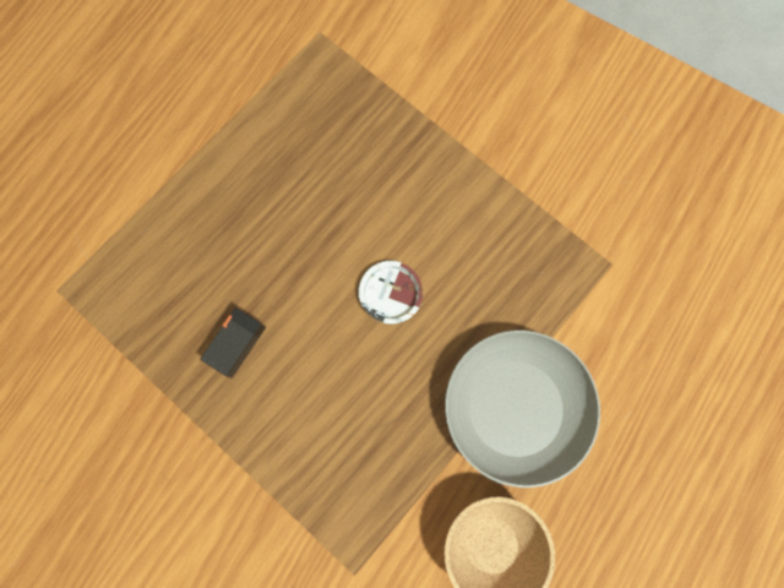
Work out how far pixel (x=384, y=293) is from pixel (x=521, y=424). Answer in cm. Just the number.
16.1
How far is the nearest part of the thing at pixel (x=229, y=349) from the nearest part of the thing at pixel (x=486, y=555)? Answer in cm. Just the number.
21.5
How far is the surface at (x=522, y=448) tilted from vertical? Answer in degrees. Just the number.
90
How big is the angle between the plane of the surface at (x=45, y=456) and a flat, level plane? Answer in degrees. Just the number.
0
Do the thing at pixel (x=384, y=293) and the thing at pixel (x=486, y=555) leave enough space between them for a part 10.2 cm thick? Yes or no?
yes
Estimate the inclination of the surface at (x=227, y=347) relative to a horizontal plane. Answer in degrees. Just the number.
0
